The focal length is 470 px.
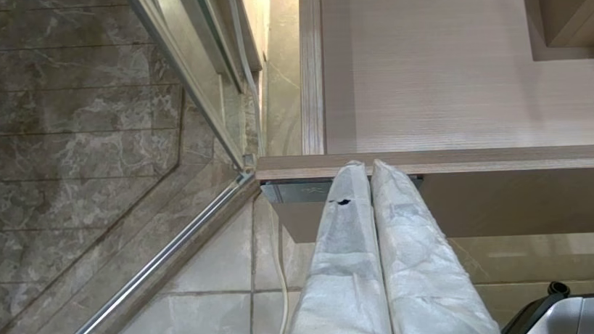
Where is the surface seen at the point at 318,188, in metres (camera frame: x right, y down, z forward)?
(0.013, 0.013, 0.290)

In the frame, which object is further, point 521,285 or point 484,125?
point 521,285

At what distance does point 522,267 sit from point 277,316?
1.253 ft

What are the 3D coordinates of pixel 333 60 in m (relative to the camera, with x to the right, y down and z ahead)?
(0.041, -0.118, 0.533)

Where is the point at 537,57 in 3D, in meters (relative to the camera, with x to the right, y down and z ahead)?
(0.267, -0.121, 0.514)

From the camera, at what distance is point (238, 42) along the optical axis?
2.245 feet

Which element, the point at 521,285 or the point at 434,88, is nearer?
the point at 434,88

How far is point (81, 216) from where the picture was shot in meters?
0.744

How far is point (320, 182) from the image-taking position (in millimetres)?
281

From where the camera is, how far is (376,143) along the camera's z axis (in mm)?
496

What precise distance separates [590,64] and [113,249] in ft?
2.245

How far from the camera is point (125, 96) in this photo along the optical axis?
819 mm

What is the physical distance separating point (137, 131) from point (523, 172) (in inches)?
25.73

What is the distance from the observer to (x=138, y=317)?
0.704 m

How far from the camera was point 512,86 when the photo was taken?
1.658ft

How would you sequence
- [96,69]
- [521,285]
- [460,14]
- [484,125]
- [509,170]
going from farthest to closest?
[96,69]
[521,285]
[460,14]
[484,125]
[509,170]

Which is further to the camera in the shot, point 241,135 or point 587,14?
point 241,135

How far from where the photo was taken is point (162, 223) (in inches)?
28.77

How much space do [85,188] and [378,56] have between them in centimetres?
50.7

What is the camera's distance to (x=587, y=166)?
275 mm

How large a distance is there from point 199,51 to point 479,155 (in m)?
0.358

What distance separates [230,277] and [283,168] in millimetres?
481

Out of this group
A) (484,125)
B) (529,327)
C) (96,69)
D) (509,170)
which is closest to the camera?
(509,170)
